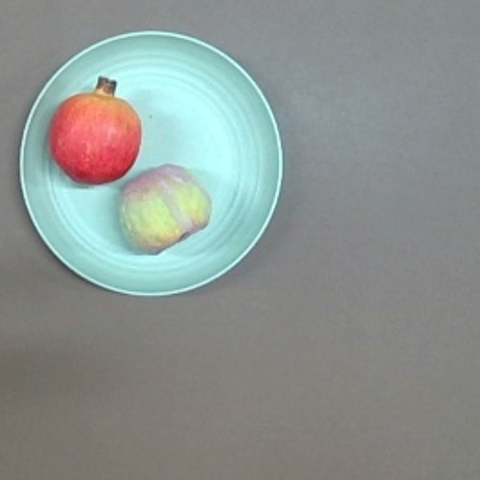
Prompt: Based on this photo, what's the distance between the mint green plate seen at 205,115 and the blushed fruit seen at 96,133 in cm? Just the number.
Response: 11.6

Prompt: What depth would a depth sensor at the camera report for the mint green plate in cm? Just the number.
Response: 61.8

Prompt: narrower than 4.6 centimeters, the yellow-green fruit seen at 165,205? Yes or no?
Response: No

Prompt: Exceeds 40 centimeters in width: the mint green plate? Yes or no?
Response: No

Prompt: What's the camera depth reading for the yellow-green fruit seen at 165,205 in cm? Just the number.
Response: 55.9

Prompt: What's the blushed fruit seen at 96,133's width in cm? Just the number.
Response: 7.6

